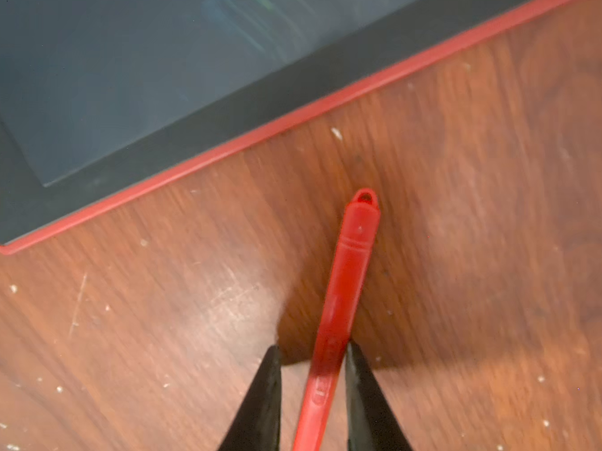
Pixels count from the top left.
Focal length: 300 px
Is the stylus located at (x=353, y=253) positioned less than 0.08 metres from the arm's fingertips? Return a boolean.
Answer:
true
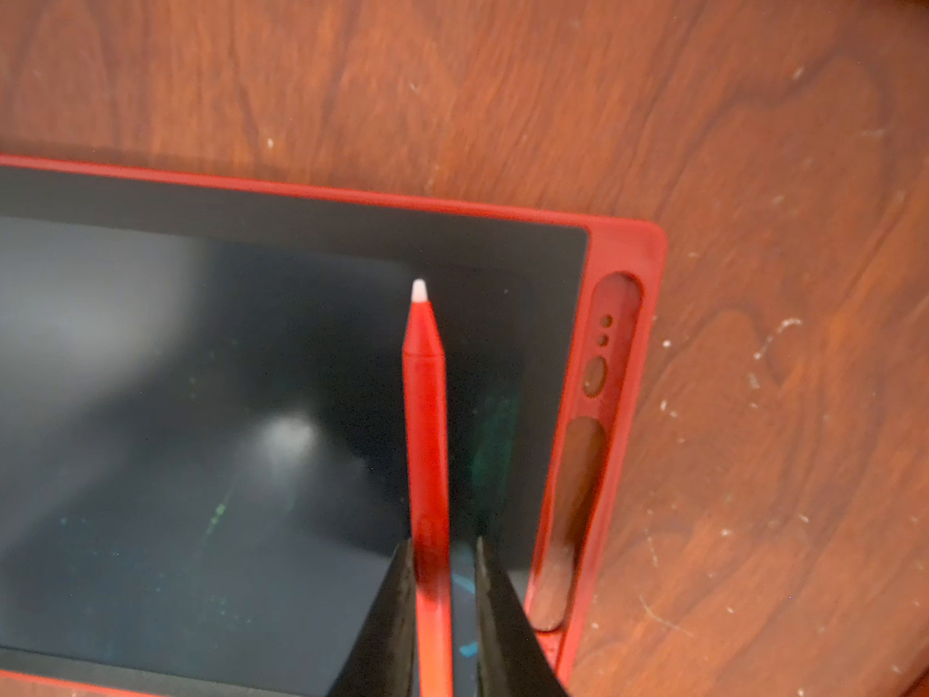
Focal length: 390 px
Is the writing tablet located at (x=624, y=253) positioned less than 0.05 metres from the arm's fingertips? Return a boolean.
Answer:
false
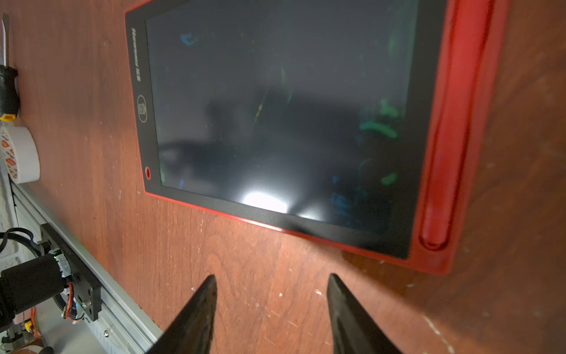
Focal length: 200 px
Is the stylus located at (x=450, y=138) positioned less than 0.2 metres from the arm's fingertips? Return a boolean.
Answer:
true
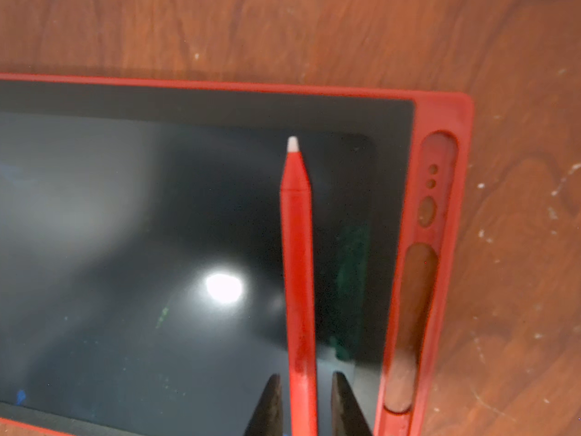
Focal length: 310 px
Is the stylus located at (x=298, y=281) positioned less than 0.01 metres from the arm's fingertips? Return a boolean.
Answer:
false
